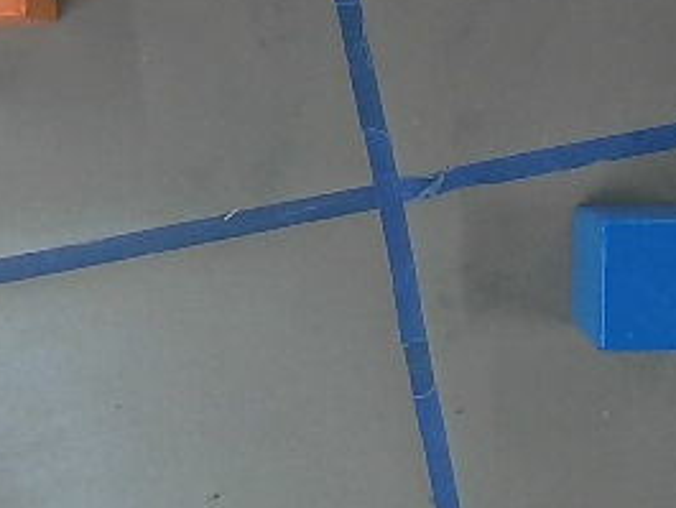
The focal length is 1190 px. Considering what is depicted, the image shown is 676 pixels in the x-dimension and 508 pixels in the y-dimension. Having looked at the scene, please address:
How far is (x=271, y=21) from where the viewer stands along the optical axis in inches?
18.35

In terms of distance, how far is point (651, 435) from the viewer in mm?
491

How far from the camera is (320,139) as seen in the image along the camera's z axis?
473 mm

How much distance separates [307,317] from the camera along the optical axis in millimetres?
483

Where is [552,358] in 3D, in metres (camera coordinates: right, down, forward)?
(0.088, 0.043, 0.486)

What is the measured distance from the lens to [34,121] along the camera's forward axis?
0.471 metres

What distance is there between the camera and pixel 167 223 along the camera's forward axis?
47.7 cm

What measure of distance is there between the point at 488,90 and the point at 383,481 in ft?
0.545

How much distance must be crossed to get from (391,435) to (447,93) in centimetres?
14.2

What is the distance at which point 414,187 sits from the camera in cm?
47.6

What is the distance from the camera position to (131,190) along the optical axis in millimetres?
475

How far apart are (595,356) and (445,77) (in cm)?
13.0

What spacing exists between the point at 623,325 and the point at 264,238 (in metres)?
0.145

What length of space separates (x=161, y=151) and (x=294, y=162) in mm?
53

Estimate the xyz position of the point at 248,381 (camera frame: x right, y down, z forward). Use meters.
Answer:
(-0.036, 0.052, 0.487)

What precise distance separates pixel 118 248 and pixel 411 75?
0.136 meters

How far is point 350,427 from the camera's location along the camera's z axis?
490 millimetres

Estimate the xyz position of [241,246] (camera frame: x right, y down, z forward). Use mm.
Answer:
(-39, -3, 479)
